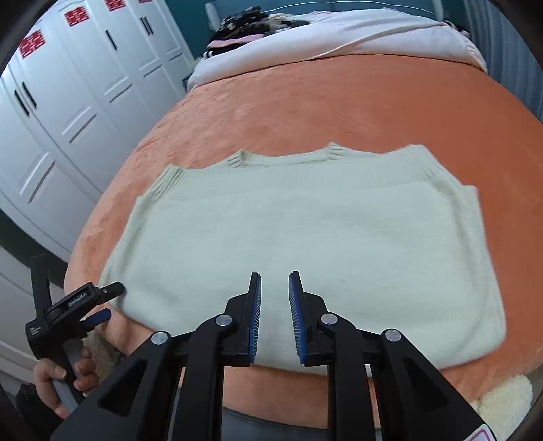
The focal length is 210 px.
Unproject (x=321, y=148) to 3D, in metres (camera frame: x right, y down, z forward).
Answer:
(0.078, -0.129, 0.314)

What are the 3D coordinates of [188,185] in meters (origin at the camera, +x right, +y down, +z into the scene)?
(-0.139, -0.071, 0.324)

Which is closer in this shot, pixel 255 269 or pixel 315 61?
pixel 255 269

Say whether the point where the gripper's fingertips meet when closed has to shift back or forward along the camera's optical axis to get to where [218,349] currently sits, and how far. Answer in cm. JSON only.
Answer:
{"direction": "back", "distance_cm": 6.5}

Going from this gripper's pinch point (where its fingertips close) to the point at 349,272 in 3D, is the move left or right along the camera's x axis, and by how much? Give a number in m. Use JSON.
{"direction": "right", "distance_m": 0.067}

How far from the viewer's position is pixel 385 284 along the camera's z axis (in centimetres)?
15.8

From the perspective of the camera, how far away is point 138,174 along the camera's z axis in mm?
463

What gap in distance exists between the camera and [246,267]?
206mm

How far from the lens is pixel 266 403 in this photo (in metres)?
0.15

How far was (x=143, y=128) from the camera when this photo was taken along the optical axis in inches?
45.71

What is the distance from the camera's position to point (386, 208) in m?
0.20

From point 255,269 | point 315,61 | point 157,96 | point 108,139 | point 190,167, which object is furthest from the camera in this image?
point 157,96

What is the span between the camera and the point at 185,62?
4.535 feet

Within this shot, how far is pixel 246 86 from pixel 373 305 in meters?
0.76

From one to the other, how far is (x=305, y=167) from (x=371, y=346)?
247 millimetres

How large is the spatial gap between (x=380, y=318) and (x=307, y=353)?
11.5cm

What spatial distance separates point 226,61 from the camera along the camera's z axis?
28.00 inches

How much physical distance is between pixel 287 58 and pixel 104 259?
95.3 cm

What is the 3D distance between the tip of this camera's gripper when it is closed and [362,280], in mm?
86

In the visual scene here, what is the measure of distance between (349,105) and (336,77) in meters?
0.22

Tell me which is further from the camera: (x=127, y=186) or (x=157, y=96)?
(x=157, y=96)

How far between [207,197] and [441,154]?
1.230 feet

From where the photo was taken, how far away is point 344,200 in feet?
0.73

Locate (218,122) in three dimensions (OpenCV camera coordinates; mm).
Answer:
(-143, -279, 487)

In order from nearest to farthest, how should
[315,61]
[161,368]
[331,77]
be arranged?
[161,368] < [331,77] < [315,61]

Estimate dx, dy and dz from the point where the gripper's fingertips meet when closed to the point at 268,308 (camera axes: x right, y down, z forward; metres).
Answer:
(-0.004, 0.033, 0.044)

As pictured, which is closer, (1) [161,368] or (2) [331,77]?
(1) [161,368]
